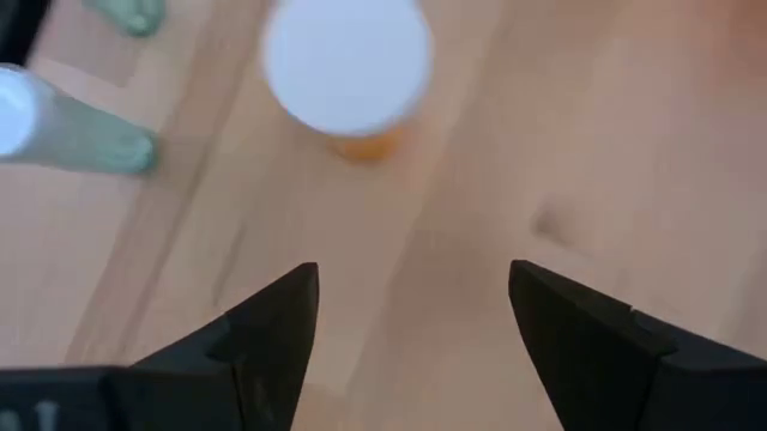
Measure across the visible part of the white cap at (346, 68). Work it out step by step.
Actual size: about 4.3 cm
Edges: (264, 68), (430, 68)
Apparent size = 430 - 264 = 166 px
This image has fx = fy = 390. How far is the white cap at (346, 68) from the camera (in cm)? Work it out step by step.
Depth = focal length * actual size / apparent size = 390 * 4.3 / 166 = 10.1 cm
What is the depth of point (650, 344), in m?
0.061
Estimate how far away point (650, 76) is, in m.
0.167
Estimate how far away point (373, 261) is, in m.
0.167
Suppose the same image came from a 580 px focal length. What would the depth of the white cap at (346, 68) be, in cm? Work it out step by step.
Depth = focal length * actual size / apparent size = 580 * 4.3 / 166 = 15.0 cm
